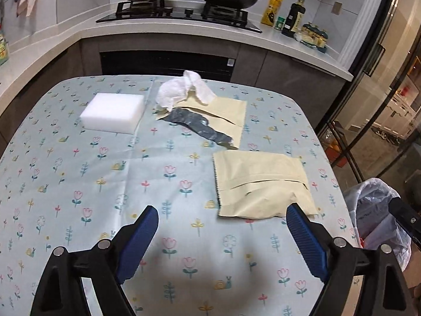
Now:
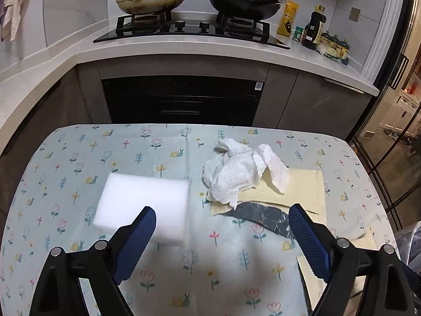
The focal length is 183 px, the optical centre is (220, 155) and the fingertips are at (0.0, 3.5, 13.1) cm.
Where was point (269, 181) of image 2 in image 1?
[195, 95]
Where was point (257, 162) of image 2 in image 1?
[186, 81]
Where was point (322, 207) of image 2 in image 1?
[240, 121]
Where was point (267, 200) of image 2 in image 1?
[192, 106]
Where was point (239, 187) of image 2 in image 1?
[174, 98]
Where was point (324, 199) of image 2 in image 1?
[243, 117]
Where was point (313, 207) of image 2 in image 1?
[230, 118]
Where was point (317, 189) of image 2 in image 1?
[239, 110]
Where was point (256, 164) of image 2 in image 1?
[185, 82]
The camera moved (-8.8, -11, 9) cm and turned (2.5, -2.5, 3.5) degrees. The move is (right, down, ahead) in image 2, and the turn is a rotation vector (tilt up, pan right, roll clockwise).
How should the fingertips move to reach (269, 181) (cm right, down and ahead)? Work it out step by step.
Same point in image 1: (195, 95)
Lens distortion: small
Without the rotation = (195, 95) rotated by (-2.5, 2.5, -3.5) degrees = (200, 105)
Shift in y = 105 − 181 = -76 px
Pixels from centre = 105 − 155 = -50 px
Depth = (focal length × move down − pixels from centre × move ahead) / shift = (183 × (-11) − (-50) × 9) / (-76) = (-2013 − (-450)) / (-76) = -1563 / (-76) = 20.6 cm
Right of the camera = (x − centre x) × depth / focal length = (269 − 220) × 20.6 / 183 = 5.5 cm
Down from the camera = (y − centre y) × depth / focal length = (181 − 155) × 20.6 / 183 = 2.9 cm
Offset = (right, down, depth) − fingertips = (5.5, 2.9, 20.6) − (0.0, 3.5, 13.1) = (5.5, -0.6, 7.5) cm
Would the fingertips close on that exact spot? no
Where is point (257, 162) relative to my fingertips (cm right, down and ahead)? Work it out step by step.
Same point in image 1: (186, 81)
Lens distortion: too large to triangulate
Depth by eye ≈ 18.5 cm
Right of the camera = (x − centre x) × depth / focal length = (257 − 220) × 18.5 / 183 = 3.7 cm
Down from the camera = (y − centre y) × depth / focal length = (162 − 155) × 18.5 / 183 = 0.7 cm
Offset = (right, down, depth) − fingertips = (3.7, 0.7, 18.5) − (0.0, 3.5, 13.1) = (3.7, -2.8, 5.4) cm
Would the fingertips close on that exact spot? no
